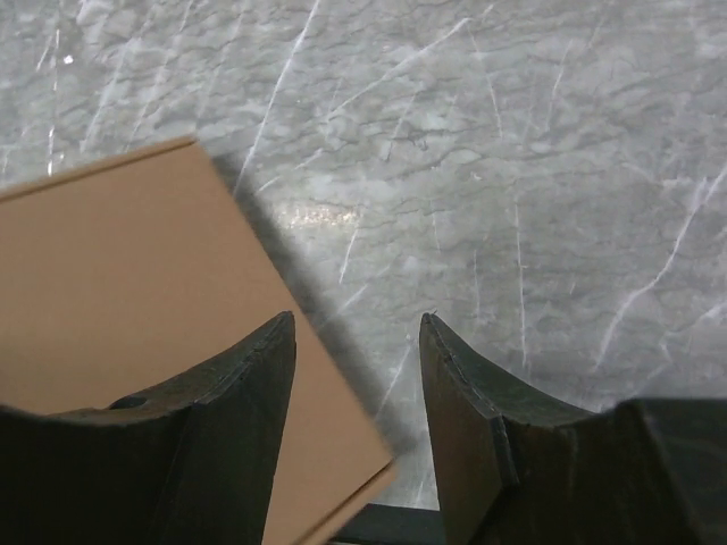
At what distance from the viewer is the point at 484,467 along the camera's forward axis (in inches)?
2.48

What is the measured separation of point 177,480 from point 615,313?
0.22m

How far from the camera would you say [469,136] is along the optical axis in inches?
9.39

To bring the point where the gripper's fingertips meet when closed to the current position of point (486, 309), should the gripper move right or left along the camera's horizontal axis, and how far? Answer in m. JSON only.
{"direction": "right", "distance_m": 0.065}

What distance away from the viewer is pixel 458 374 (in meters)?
0.09

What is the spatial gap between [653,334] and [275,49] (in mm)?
256

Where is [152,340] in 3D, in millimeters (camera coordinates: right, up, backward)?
(-102, -33, -206)

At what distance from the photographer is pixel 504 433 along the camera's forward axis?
5.5 cm

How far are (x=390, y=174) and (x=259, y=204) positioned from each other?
0.08 m

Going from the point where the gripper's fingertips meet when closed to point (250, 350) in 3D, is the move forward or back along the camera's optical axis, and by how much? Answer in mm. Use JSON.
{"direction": "back", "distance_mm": 41}

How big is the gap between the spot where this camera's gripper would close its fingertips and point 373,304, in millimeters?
94

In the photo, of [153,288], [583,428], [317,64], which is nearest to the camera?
[583,428]

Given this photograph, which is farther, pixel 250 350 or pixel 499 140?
pixel 499 140

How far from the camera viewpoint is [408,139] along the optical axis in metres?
0.24

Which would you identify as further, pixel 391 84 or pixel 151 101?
pixel 151 101

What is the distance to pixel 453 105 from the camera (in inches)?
9.47

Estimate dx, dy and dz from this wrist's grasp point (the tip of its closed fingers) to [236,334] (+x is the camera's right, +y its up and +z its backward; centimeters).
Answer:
(-6.0, -1.3, -6.5)

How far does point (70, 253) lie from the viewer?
0.20 meters

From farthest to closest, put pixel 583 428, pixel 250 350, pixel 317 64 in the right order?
1. pixel 317 64
2. pixel 250 350
3. pixel 583 428

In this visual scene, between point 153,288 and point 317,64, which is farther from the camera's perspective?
point 317,64

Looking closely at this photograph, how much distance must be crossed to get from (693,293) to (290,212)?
21.3cm

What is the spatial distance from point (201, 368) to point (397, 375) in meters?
0.16

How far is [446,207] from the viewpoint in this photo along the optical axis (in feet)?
0.78

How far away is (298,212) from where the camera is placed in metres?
0.25

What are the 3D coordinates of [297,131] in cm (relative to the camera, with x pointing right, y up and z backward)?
(-4.3, 7.9, -25.4)

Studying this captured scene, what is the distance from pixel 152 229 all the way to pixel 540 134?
0.20 meters

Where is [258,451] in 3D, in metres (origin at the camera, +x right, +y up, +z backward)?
(-0.026, -0.042, -0.103)
